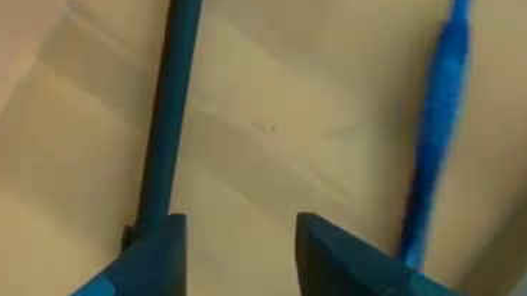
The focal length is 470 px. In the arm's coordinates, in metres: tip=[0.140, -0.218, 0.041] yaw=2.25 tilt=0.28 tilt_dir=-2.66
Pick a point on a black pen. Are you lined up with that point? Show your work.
Black pen: at (172, 94)
Where the gripper would land: (222, 192)
Offset right in the picture ~ -0.016 m
Offset up in the picture ~ 0.034 m
Picture right, in the arm's axes = (cos(yaw), sin(yaw)) = (cos(2.25), sin(2.25)) = (-0.628, 0.778)
Picture up, in the arm's axes = (-sin(yaw), cos(yaw)) = (-0.778, -0.628)
Move = offset right * picture right + offset up * picture up = -0.016 * (-0.628, 0.778) + 0.034 * (-0.778, -0.628) = (-0.016, -0.034) m
Target = tip + move = (0.140, -0.218) + (-0.016, -0.034) = (0.124, -0.252) m
Length of the move = sqrt((-0.016)**2 + (-0.034)**2) = 0.038 m
Lined up (within 0.02 m)? 0.038 >= 0.02, so no
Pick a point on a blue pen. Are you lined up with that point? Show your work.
Blue pen: at (439, 122)
Where the gripper would land: (222, 192)
Offset right in the picture ~ 0.077 m
Offset up in the picture ~ 0.025 m
Picture right, in the arm's axes = (cos(yaw), sin(yaw)) = (cos(2.25), sin(2.25)) = (-0.628, 0.778)
Picture up, in the arm's axes = (-sin(yaw), cos(yaw)) = (-0.778, -0.628)
Move = offset right * picture right + offset up * picture up = 0.077 * (-0.628, 0.778) + 0.025 * (-0.778, -0.628) = (-0.068, 0.044) m
Target = tip + move = (0.140, -0.218) + (-0.068, 0.044) = (0.072, -0.174) m
Length of the move = sqrt((-0.068)**2 + 0.044**2) = 0.081 m
Lined up (within 0.02 m)? 0.081 >= 0.02, so no
